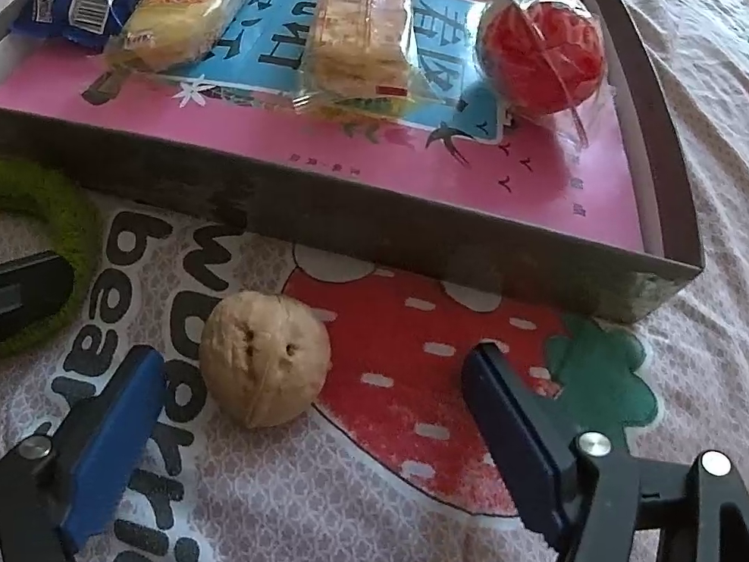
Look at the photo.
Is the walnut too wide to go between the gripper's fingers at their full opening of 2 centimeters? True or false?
True

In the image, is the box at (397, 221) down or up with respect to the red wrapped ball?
Down

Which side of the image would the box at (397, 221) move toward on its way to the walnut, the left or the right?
Left

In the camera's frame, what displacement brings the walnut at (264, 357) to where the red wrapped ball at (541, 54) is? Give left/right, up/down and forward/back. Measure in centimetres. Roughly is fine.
9 centimeters right, 9 centimeters up, 3 centimeters forward

